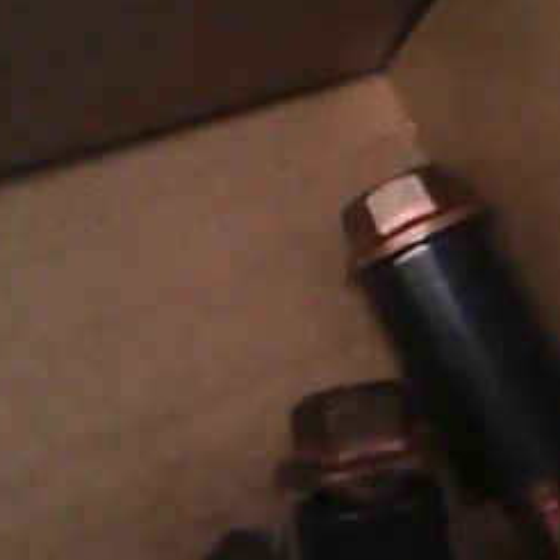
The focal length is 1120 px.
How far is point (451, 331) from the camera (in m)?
0.138
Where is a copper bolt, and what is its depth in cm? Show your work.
Position in the image: (420, 203)
Edges: (347, 239), (462, 183)
Apparent size = √((462 − 347)² + (239 − 183)²) = 128 px
Real size ≈ 1.7 cm
Distance from the camera = focal length × real size / apparent size = 1120 × 1.7 / 128 = 14.9 cm
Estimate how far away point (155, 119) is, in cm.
14.1
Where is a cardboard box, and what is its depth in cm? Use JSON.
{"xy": [14, 285], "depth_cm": 13.7}
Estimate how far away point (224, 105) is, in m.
0.147
